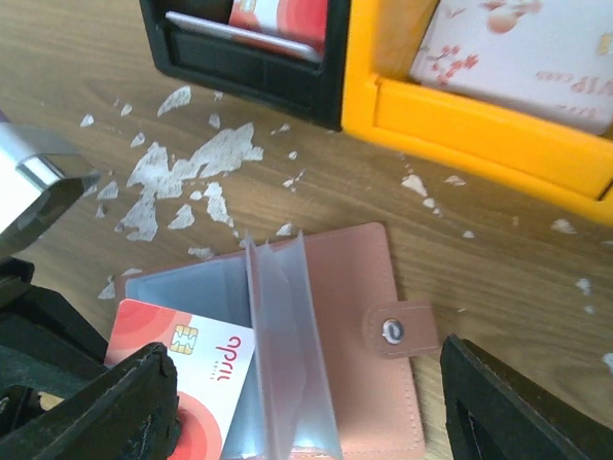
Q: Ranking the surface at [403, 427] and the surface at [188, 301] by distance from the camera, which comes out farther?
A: The surface at [188, 301] is deeper.
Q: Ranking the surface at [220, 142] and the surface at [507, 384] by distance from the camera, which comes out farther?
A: The surface at [220, 142] is deeper.
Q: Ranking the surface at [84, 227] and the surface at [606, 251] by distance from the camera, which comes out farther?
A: The surface at [84, 227] is deeper.
